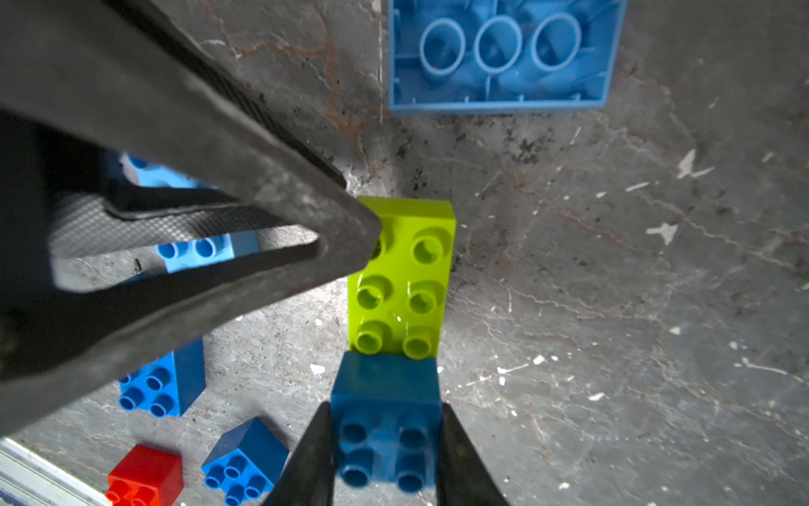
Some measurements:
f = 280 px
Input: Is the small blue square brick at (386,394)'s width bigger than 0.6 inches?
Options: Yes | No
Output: Yes
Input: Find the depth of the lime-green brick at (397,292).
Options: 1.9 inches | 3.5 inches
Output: 3.5 inches
